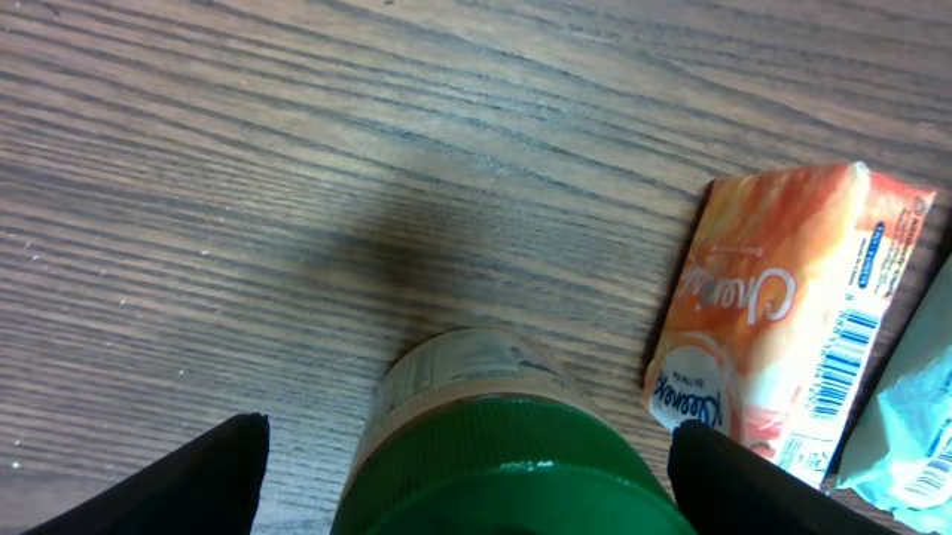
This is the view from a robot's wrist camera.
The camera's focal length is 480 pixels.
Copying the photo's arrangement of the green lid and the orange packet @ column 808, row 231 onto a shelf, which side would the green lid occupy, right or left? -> left
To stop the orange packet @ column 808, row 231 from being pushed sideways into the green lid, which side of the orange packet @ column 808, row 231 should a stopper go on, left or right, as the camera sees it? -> left
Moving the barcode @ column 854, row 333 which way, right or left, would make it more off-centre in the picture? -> right
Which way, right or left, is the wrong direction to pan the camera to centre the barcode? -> left
